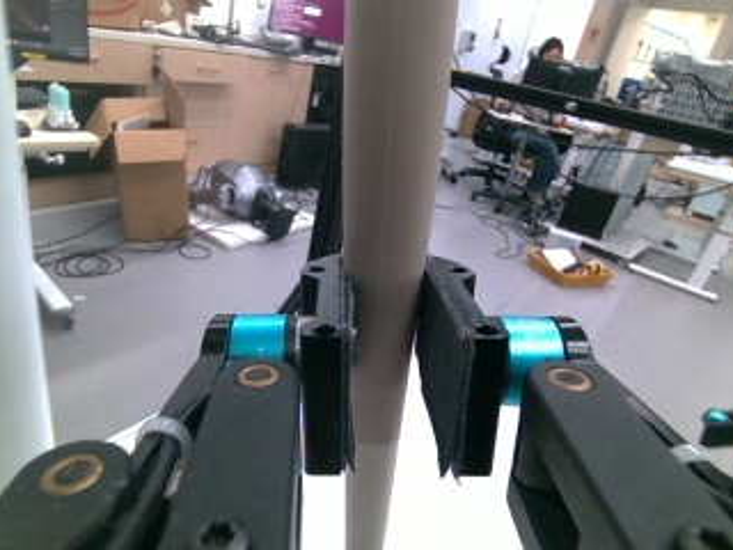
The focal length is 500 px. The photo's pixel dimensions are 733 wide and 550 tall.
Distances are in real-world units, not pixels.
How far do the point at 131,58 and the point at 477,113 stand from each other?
3.266 meters

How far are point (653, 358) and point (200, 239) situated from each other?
2138 mm

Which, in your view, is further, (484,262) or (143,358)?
(484,262)

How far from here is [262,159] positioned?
11.051ft

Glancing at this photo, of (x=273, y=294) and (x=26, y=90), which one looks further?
(x=273, y=294)

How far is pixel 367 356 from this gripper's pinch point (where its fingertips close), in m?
0.014

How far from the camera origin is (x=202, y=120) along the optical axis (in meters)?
2.860

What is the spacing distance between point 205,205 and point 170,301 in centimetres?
91.6

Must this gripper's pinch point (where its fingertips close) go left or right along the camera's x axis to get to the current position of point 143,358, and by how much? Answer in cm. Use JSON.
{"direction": "left", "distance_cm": 70.7}

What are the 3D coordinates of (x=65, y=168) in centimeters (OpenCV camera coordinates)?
(-147.9, -52.4, 234.0)

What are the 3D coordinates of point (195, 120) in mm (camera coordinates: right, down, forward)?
(-991, -897, 2821)

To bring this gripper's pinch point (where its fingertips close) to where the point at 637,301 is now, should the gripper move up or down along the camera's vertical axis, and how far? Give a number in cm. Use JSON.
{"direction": "down", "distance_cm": 13.7}

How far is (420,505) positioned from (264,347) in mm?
473

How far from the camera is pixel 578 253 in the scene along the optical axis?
3066 millimetres

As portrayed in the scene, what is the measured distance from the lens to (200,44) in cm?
267.3

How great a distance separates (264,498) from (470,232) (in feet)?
11.003

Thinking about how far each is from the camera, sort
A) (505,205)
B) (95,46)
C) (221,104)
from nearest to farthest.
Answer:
(95,46), (221,104), (505,205)

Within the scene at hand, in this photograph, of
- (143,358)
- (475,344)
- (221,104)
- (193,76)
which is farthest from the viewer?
(221,104)

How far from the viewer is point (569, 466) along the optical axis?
5.8 cm

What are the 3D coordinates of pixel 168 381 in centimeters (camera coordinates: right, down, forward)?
(-59.7, 32.1, 145.8)

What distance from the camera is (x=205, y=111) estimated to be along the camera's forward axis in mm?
2843

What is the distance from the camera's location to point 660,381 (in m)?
2.081

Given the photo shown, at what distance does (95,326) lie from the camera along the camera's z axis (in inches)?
63.78

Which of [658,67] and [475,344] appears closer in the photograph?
[475,344]

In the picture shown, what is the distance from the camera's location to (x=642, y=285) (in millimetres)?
3072

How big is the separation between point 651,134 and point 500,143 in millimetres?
3223

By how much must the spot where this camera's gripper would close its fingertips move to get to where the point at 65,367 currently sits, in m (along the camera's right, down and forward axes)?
(-0.898, 0.269, 1.304)
